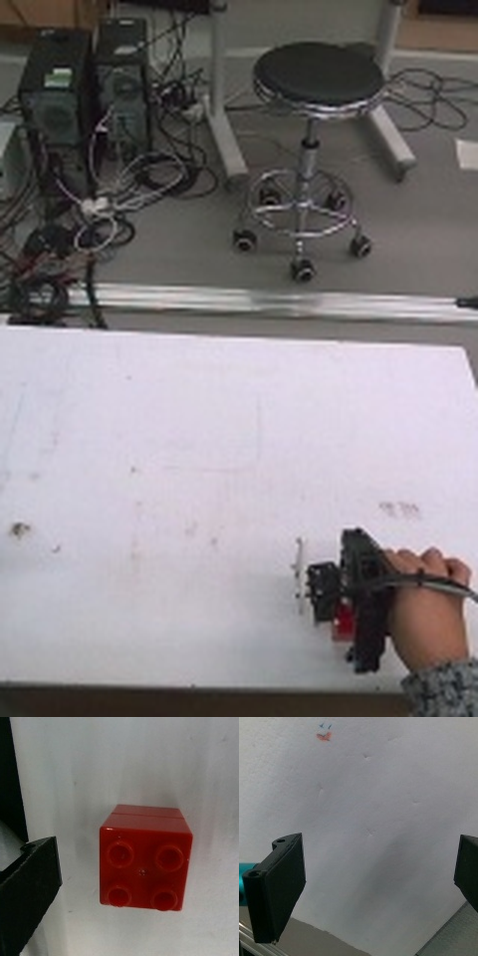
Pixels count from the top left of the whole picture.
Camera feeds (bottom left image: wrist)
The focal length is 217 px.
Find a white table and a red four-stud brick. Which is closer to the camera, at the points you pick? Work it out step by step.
White table: pixel (224, 777), depth ~ 10.3 cm
Red four-stud brick: pixel (142, 862), depth ~ 7.5 cm
Compare the depths: 7.5 < 10.3
Closer to the camera: red four-stud brick
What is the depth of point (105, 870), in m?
0.076
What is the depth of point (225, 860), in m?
0.117
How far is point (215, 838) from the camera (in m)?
0.113
